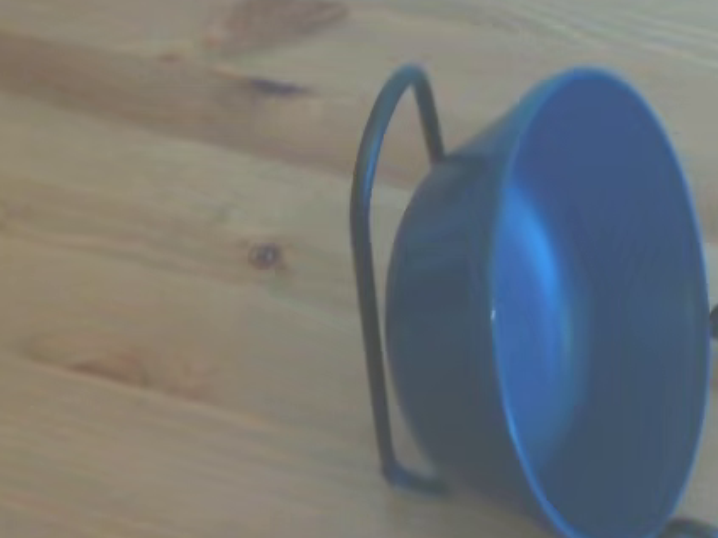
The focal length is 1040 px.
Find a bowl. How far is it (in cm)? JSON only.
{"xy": [567, 309], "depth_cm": 34.6}
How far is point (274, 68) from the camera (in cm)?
42.8
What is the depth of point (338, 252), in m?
0.386
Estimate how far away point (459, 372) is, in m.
0.247
